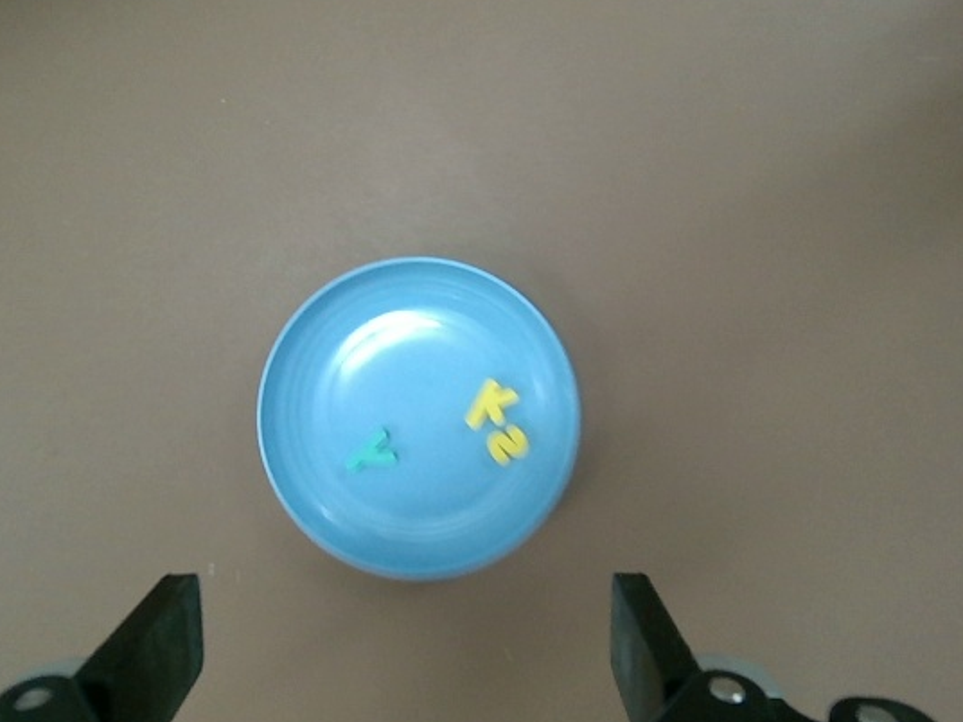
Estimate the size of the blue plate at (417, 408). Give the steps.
Real span ≈ 19.9 cm
Edge pixels: (257, 419), (579, 419)
Span in pixels = 579 − 257 = 322 px
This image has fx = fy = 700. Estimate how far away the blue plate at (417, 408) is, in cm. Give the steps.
Distance from the camera = focal length × real span ÷ span in pixels = 700 × 19.9 ÷ 322 = 43.3 cm
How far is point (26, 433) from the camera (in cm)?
44.7
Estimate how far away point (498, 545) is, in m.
0.43
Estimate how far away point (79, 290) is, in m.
0.45
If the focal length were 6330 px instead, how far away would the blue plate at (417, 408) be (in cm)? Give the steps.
Distance from the camera = focal length × real span ÷ span in pixels = 6330 × 19.9 ÷ 322 = 391.2 cm
